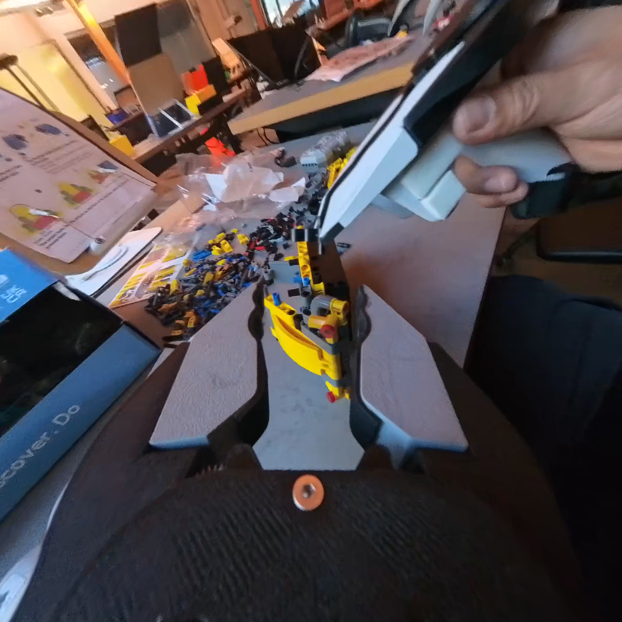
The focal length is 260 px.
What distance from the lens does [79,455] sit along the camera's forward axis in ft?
0.805

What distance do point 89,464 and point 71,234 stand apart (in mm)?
521

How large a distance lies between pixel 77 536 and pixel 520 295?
0.359 meters

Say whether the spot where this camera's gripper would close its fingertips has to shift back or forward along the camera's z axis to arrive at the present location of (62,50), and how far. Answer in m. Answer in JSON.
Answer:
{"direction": "forward", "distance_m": 4.372}

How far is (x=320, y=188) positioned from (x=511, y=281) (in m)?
0.290

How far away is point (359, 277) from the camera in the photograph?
0.895 feet

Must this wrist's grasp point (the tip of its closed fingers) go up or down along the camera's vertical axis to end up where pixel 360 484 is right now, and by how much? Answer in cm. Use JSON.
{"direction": "down", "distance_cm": 4.9}

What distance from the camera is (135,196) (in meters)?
0.528

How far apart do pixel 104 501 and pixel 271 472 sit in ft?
0.110

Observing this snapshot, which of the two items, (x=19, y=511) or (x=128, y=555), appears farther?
(x=19, y=511)

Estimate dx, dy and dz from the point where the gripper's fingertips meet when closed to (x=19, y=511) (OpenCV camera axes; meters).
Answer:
(-0.254, 0.190, 0.076)

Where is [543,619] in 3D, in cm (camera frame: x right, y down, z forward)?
(3.3, 4.4, 3.7)

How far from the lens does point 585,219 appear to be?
0.865ft

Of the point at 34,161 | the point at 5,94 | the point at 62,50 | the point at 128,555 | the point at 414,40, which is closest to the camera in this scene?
the point at 128,555

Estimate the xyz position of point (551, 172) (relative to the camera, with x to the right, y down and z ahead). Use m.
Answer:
(0.144, -0.083, 0.156)

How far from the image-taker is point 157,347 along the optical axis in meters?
0.300

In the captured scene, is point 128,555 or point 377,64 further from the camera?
point 377,64

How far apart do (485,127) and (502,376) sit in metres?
0.205

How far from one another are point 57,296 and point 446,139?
1.291ft

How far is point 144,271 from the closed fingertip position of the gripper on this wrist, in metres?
0.451

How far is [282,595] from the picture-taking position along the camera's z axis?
0.127 feet

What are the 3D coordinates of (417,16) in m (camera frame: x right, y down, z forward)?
(0.261, -0.719, 0.637)

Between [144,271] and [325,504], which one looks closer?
[325,504]

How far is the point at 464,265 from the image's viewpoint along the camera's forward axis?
0.771 ft

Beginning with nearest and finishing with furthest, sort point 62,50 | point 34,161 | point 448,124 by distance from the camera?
1. point 448,124
2. point 34,161
3. point 62,50

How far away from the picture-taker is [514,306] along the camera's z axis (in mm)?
275

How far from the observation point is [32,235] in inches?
15.22
